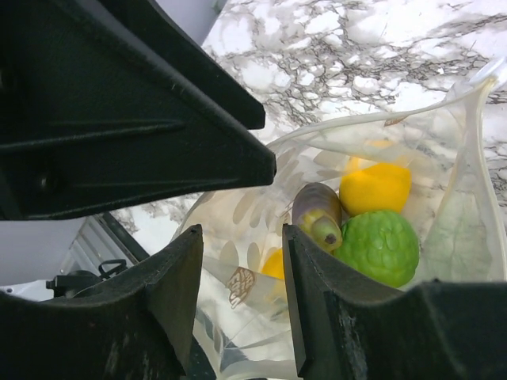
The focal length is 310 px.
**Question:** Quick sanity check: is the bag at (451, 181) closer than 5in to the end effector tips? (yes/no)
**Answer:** No

